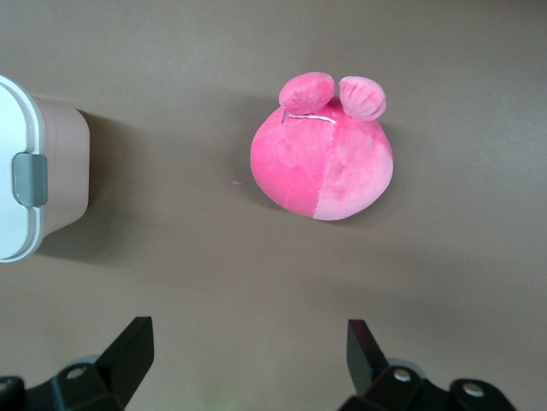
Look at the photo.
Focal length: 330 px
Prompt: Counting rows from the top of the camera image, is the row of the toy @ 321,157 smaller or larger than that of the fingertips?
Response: smaller

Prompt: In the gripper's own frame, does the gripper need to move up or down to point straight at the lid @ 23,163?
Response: up

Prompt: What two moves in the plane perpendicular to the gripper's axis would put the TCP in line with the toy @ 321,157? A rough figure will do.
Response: right by 7 centimeters, then up by 9 centimeters

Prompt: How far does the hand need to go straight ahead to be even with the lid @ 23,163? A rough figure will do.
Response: 24 centimeters

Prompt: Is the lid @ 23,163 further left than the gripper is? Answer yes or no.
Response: yes

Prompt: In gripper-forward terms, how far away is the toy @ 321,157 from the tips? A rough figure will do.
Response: 23 centimeters

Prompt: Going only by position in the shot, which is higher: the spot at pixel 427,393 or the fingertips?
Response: the fingertips

